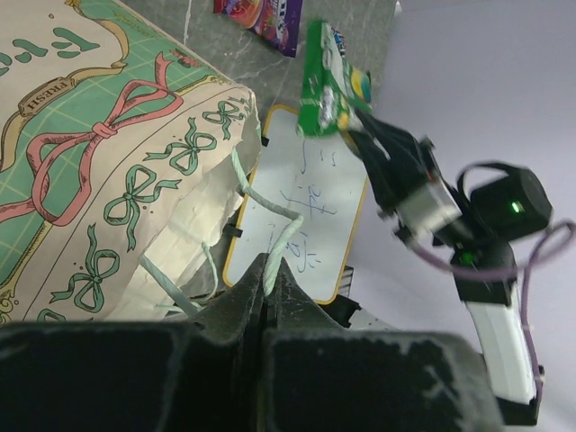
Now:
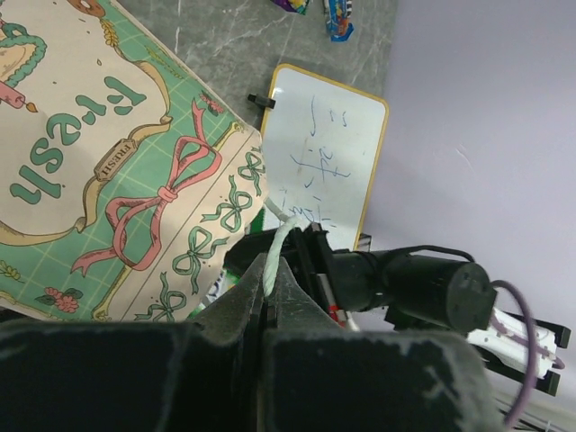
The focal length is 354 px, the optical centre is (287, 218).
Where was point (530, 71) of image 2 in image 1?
[506, 122]
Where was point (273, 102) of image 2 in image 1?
[266, 140]
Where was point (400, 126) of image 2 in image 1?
hidden
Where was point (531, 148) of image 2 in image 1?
hidden
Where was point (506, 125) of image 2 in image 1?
[484, 170]
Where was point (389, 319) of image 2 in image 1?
hidden
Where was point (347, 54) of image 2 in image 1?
hidden
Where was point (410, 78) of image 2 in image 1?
[396, 120]
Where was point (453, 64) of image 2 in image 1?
[436, 110]
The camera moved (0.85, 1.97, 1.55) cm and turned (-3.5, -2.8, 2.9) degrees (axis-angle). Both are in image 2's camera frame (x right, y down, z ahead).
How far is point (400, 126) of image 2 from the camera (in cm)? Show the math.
Same point in image 1: hidden, so can't triangulate
Depth by eye ≈ 91.3 cm
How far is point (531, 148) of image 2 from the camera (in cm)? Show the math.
Same point in image 1: hidden, so can't triangulate
Depth by eye ≈ 74.1 cm
